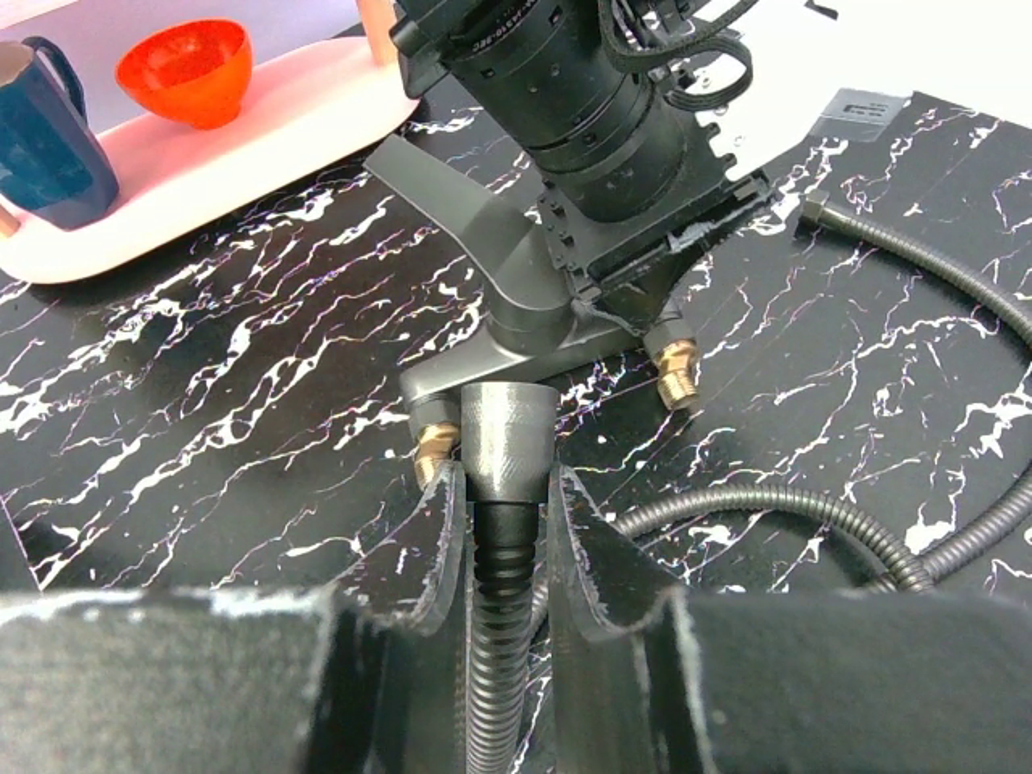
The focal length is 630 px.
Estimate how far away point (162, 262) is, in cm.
50.8
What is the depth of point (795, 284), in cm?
41.2
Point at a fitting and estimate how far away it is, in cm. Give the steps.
Position in the image: (439, 439)
Opposite edges: (416, 478), (447, 422)
Apparent size = sqrt((447 - 416)^2 + (478 - 422)^2) = 64 px
Physical size ≈ 3.8 cm
Distance from the camera = focal length * physical size / apparent size = 630 * 3.8 / 64 = 37.4 cm
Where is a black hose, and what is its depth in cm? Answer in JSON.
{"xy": [955, 552], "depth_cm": 29.4}
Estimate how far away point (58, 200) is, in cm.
47.4
